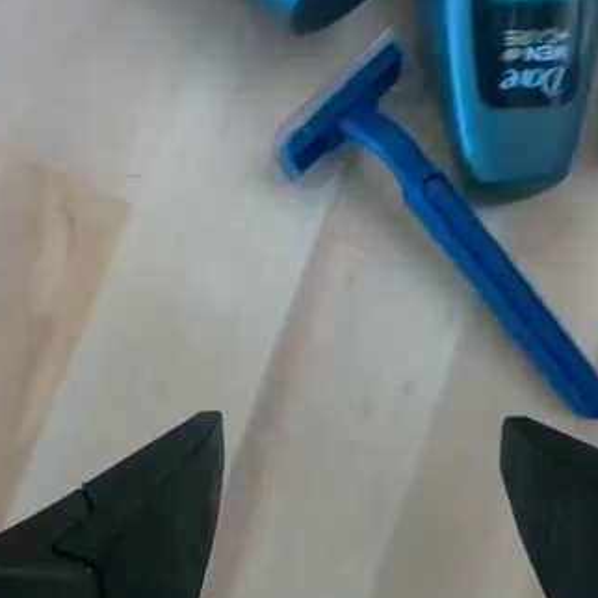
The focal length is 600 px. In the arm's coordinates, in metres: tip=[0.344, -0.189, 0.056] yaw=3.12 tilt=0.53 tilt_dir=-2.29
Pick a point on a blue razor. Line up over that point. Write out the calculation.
Blue razor: at (338, 117)
Where the gripper would land: (292, 419)
Offset right in the image: about 0.005 m
Offset up in the image: about 0.071 m
Image right, in the arm's axes = (cos(yaw), sin(yaw)) = (cos(3.12), sin(3.12)) = (-1.000, 0.022)
Image up, in the arm's axes = (-sin(yaw), cos(yaw)) = (-0.022, -1.000)
Move = offset right * image right + offset up * image up = 0.005 * (-1.000, 0.022) + 0.071 * (-0.022, -1.000) = (-0.007, -0.071) m
Target = tip + move = (0.344, -0.189) + (-0.007, -0.071) = (0.337, -0.260) m
Length of the move = sqrt((-0.007)^2 + (-0.071)^2) = 0.071 m
Lined up to begin with (within 0.02 m)? 0.071 >= 0.02, so no
